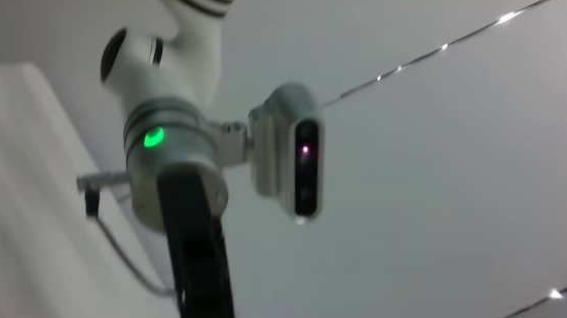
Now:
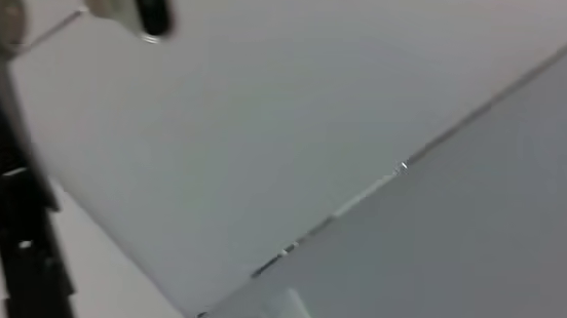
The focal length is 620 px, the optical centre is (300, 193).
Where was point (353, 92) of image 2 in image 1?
[437, 256]
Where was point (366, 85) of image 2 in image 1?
[449, 251]
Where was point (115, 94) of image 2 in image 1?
[230, 223]
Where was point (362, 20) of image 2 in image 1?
[454, 195]
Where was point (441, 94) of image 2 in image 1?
[518, 272]
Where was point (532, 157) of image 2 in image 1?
out of view
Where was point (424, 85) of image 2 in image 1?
[504, 261]
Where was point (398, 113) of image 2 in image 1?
[475, 281]
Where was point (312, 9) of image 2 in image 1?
[411, 179]
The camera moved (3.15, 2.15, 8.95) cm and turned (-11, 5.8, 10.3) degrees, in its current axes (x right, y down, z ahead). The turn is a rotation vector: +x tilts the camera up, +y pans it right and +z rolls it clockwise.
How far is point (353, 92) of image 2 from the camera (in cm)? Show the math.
Match in image 1: (437, 256)
Lens distortion: small
Without the rotation = (437, 256) rotated by (11, -5.8, -10.3) degrees = (371, 117)
Parallax in y = 117 − 92 = 25 px
Pixels from centre = 117 − 193 = -76 px
Depth = (focal length × move down − pixels from centre × move ahead) / parallax = (620 × 2.15 − (-76) × 8.95) / 25 = (1333 − (-680.2)) / 25 = 2013.2 / 25 = 80.5 cm
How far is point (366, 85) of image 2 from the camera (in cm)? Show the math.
Match in image 1: (449, 251)
Lens distortion: small
Without the rotation = (449, 251) rotated by (11, -5.8, -10.3) degrees = (382, 111)
Parallax in y = 111 − 85 = 26 px
Pixels from centre = 111 − 193 = -82 px
Depth = (focal length × move down − pixels from centre × move ahead) / parallax = (620 × 2.15 − (-82) × 8.95) / 26 = (1333 − (-733.9)) / 26 = 2066.9 / 26 = 79.5 cm
